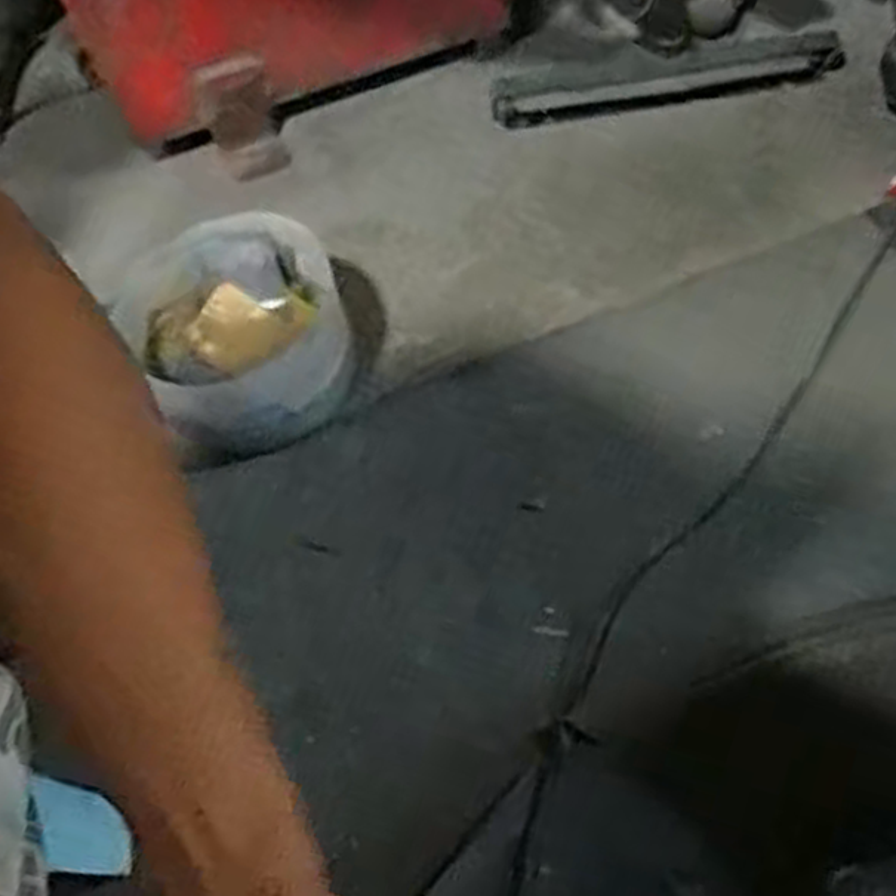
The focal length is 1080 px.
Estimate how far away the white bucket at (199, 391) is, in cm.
77.4
